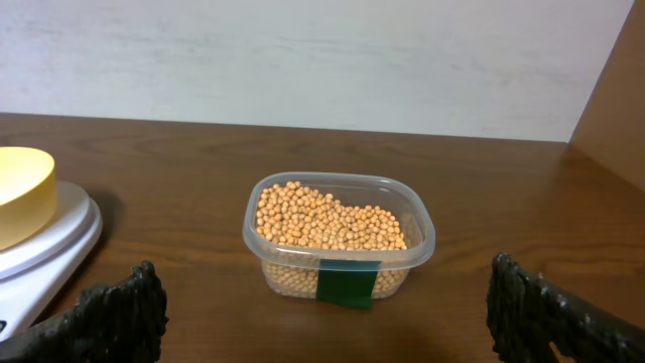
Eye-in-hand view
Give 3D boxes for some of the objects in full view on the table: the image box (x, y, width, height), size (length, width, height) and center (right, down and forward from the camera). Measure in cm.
1. clear plastic container: [243, 172, 192, 126], [15.2, 11.7, 7.4], [1.3, 5.6, 30.7] cm

